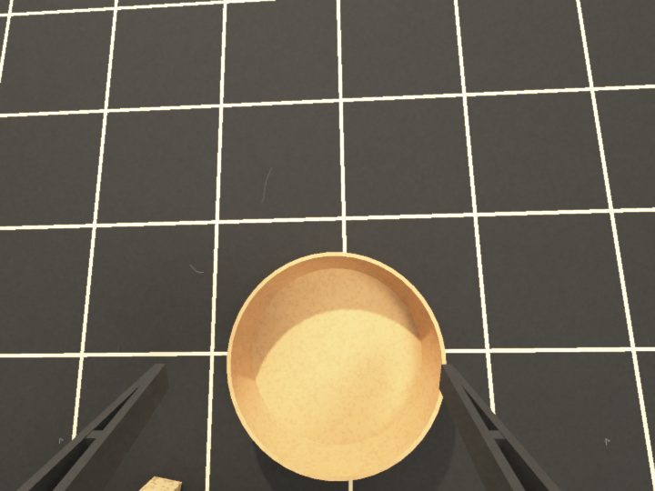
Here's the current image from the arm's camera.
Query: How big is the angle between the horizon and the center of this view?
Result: Approx. 80°.
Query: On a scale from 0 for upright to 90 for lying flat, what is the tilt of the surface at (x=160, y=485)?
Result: Approx. 0°.
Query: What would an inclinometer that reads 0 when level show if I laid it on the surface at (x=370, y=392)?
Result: Approx. 0°.
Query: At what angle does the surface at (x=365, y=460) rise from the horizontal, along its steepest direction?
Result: Approx. 81°.
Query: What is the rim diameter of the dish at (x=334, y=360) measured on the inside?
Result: Approx. 0.07 m.
